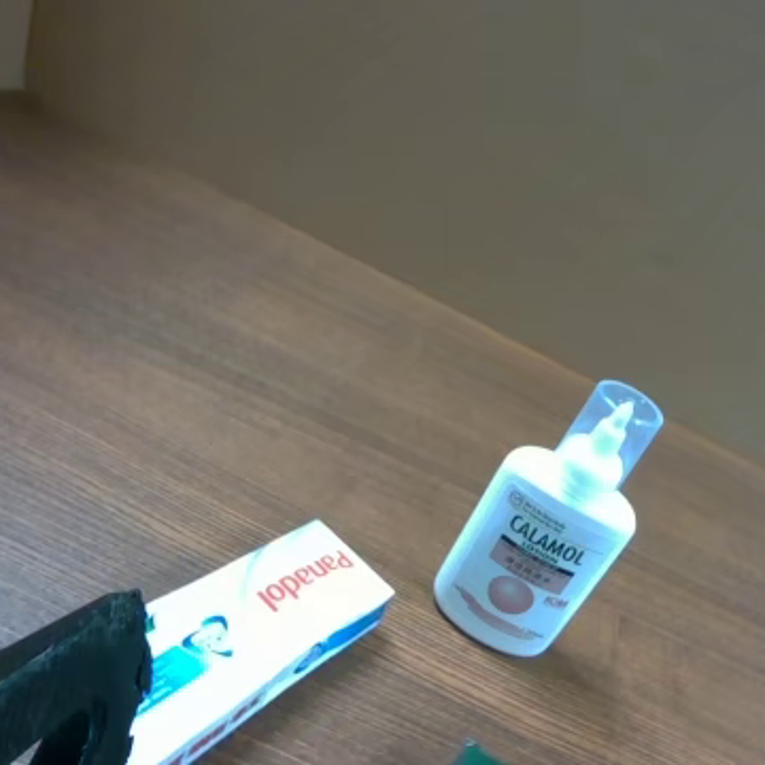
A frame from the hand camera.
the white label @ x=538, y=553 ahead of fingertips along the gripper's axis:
15.9 centimeters.
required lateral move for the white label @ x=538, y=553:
Right.
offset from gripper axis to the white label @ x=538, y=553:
Right by 2.2 centimeters and down by 12.0 centimeters.
